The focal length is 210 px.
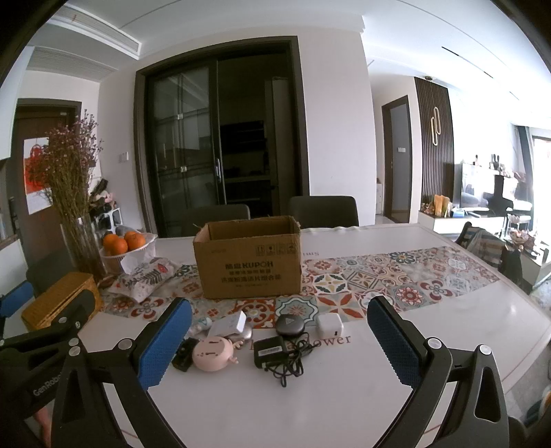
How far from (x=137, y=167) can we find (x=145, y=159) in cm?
11.6

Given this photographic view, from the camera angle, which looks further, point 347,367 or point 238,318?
point 238,318

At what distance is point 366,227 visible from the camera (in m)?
0.905

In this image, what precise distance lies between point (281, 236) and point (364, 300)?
237 mm

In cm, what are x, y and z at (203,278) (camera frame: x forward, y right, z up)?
(45.4, -17.1, -9.3)

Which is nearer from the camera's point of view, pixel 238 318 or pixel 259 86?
pixel 238 318

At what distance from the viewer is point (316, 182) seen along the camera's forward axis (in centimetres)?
166.6

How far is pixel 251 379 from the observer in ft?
0.901

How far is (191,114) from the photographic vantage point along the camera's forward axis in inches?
61.62

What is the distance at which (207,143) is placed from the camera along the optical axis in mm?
1665

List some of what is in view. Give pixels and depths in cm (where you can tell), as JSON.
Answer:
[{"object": "tangled cord", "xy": [276, 355]}, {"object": "white cube charger", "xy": [330, 326], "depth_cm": 34.3}, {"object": "patterned tile-print runner", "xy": [396, 279], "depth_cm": 49.6}, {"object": "white flat box", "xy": [229, 324], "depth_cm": 35.0}, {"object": "dark rounded case", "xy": [291, 324], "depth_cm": 35.7}, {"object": "white dining table", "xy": [448, 331], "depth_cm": 29.2}]

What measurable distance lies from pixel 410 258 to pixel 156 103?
7.497 ft

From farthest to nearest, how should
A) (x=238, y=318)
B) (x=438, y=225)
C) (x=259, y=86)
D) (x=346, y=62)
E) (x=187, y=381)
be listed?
1. (x=438, y=225)
2. (x=259, y=86)
3. (x=346, y=62)
4. (x=238, y=318)
5. (x=187, y=381)

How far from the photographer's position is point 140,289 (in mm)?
450

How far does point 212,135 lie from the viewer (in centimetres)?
162.7

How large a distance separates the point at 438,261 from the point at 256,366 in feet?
2.051

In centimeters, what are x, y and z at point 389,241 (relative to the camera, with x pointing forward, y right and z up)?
(74.3, 42.7, -1.4)

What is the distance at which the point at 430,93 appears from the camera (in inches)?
73.00
